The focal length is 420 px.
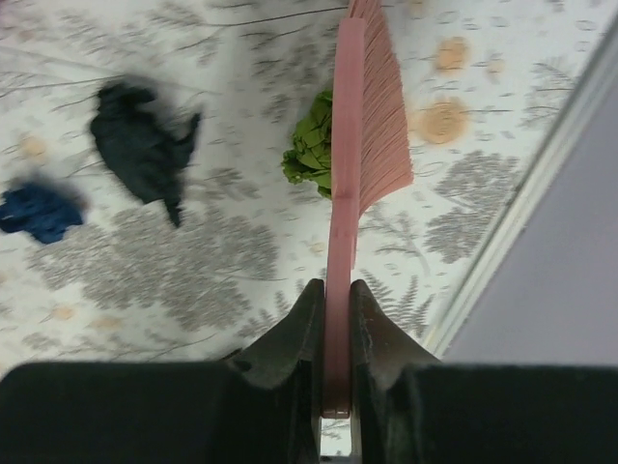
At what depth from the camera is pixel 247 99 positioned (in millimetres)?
234

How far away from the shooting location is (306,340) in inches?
3.54

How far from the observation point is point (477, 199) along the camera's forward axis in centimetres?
28.8

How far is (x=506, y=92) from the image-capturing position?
248mm

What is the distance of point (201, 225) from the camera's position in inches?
10.73

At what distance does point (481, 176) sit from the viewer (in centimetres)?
27.7

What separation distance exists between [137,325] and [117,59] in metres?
0.182

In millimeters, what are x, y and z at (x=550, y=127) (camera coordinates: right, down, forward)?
(162, -70, 268)

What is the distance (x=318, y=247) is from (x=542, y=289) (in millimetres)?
195

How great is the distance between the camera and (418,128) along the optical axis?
10.01 inches

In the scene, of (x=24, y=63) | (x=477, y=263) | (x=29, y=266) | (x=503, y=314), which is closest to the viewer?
(x=24, y=63)

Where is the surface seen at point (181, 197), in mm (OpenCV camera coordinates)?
(-75, -20, 253)

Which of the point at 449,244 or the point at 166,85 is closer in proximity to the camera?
the point at 166,85

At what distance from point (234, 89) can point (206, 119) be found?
0.076 feet

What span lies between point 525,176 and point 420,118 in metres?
0.098

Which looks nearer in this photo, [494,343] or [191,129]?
[191,129]

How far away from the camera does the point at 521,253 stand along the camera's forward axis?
0.351m
